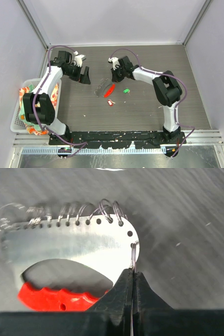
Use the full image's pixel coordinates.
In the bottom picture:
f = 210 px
[request] Given the surface at [14, 267] and the silver metal plate located at [74, 245], return the one closer to the camera.
[reply] the silver metal plate located at [74, 245]
[request] Using depth, how far is the red curved strip located at [54, 299] from the silver metal plate located at [74, 245]? I need it in m.
[reply] approx. 0.052 meters
[request] Length of the straight line joining the surface at [18, 204] and the surface at [52, 267]? I need it in m.
[reply] approx. 0.067 meters
[request] what depth is the red curved strip located at [54, 299] at
I need it in m.
[reply] approx. 0.195 meters
[request] Give the 3D distance separating the surface at [38, 253] and the surface at [14, 267]. I need it in m.
[reply] approx. 0.034 meters
